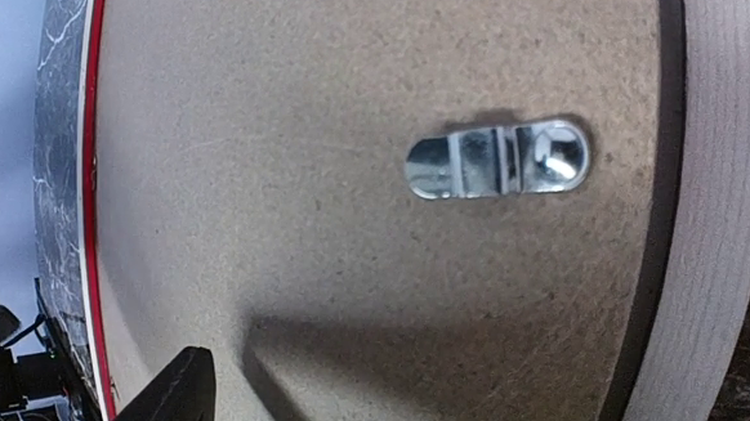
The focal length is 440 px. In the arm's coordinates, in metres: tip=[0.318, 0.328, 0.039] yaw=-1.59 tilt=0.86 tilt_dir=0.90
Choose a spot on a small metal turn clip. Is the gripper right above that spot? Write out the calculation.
Small metal turn clip: at (540, 157)
Spot straight below the gripper: (334, 369)
Gap right in the picture: about 0.046 m
Gap up in the picture: about 0.050 m
Picture right, in the arm's axes = (cos(yaw), sin(yaw)) = (cos(-1.59), sin(-1.59)) = (-0.019, -1.000)
Picture up, in the arm's axes = (-sin(yaw), cos(yaw)) = (1.000, -0.019)
Move = gap right * picture right + gap up * picture up = 0.046 * (-0.019, -1.000) + 0.050 * (1.000, -0.019) = (0.049, -0.047) m
Target = tip + move = (0.318, 0.328) + (0.049, -0.047) = (0.367, 0.281) m
Length of the move = sqrt(0.049^2 + (-0.047)^2) = 0.068 m
Lined up (within 0.02 m)? 0.068 >= 0.02, so no
